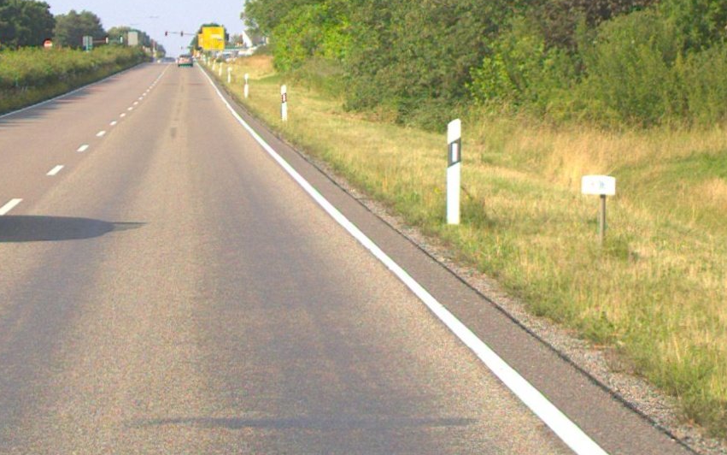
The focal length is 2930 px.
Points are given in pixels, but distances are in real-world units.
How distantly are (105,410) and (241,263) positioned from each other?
32.9 ft

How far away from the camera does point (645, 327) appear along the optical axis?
675 inches

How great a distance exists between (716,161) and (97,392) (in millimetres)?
41583

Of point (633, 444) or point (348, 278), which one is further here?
point (348, 278)

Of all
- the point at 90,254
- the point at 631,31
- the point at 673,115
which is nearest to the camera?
the point at 90,254

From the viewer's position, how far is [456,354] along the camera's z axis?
15.9m

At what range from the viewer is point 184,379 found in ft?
47.8

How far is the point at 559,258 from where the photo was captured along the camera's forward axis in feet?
78.3

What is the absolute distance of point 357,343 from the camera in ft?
54.2

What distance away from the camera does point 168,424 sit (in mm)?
12691

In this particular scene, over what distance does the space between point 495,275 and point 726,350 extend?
611cm

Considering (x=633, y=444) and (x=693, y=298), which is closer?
(x=633, y=444)

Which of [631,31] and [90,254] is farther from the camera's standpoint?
[631,31]

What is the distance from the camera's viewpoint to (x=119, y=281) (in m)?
21.0

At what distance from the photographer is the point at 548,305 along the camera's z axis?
19.7 meters

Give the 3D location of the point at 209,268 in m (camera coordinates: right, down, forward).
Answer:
(-1.18, 0.32, 22.39)

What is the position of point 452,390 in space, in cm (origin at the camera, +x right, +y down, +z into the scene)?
(43, 78, 1421)

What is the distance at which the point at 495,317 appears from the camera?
59.8 ft

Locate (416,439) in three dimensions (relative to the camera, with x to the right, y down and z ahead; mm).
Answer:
(216, 865, 12157)

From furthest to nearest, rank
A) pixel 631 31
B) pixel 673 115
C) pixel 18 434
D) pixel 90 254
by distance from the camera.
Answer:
pixel 631 31, pixel 673 115, pixel 90 254, pixel 18 434

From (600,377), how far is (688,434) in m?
1.69

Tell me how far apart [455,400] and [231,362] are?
1.84 meters

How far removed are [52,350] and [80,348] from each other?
0.22 m
